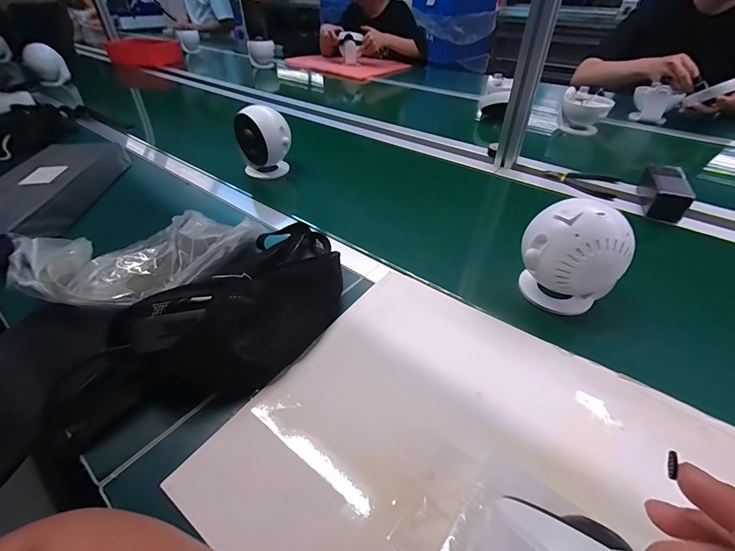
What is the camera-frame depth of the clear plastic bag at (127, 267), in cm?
46.0
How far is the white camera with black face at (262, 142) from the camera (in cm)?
72.3
